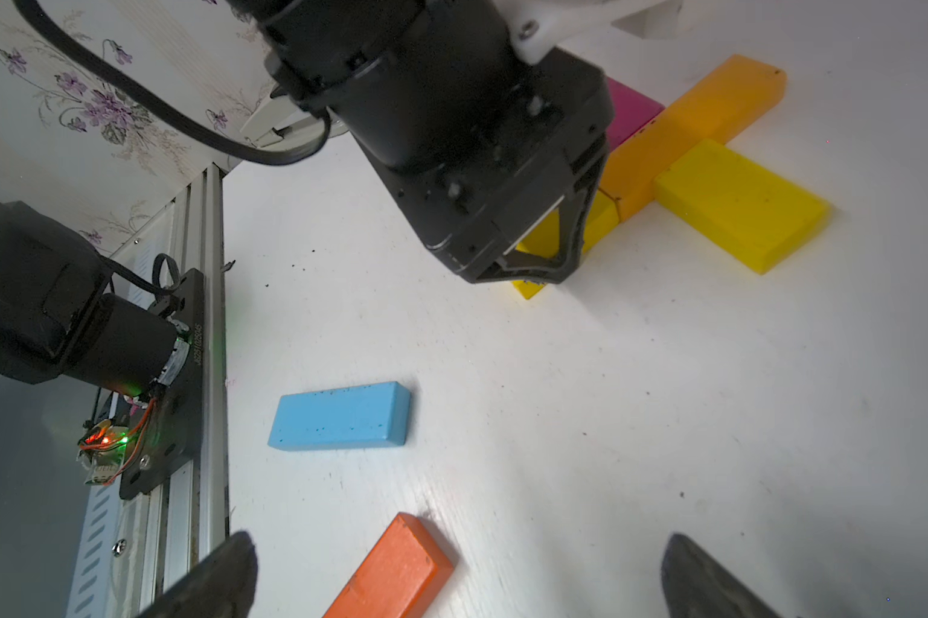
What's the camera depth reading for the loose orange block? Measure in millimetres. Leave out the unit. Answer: 164
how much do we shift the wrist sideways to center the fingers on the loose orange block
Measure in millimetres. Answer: left 27
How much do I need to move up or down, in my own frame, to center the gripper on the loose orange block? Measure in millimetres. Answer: down 77
